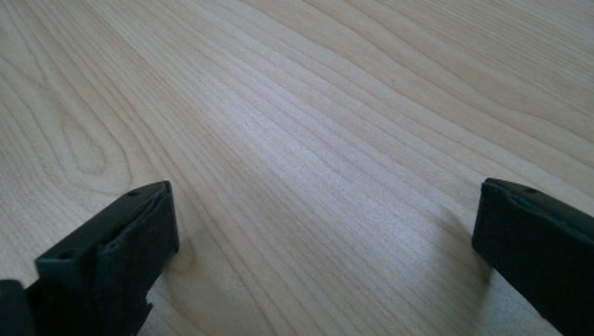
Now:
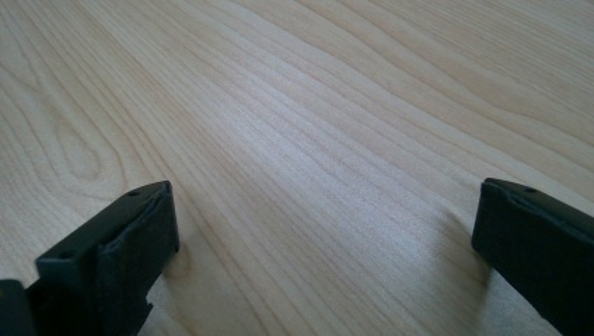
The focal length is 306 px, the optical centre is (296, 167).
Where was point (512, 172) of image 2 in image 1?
[515, 171]
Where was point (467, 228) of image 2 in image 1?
[468, 228]
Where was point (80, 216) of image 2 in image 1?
[86, 210]
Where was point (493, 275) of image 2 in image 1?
[495, 273]
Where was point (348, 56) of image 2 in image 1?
[352, 54]
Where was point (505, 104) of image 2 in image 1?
[508, 102]
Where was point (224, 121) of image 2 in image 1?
[229, 117]
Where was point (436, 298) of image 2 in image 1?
[439, 295]
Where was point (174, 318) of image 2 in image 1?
[179, 312]
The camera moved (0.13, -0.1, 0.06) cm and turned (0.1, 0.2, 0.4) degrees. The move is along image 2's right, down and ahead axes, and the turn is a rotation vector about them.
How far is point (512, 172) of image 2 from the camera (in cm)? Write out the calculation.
Same point in image 1: (515, 171)
Lens distortion: small
Without the rotation = (515, 171) rotated by (-0.1, -0.2, -0.4) degrees = (513, 170)
Parallax in y = 170 - 172 = -2 px, too small to triangulate
Estimated depth ≈ 10.6 cm
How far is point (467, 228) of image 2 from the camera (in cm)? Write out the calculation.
Same point in image 1: (468, 228)
Lens distortion: small
Without the rotation = (468, 228) rotated by (-0.1, -0.2, -0.4) degrees = (467, 227)
Parallax in y = 227 - 228 = -1 px, too small to triangulate
Estimated depth ≈ 9.7 cm
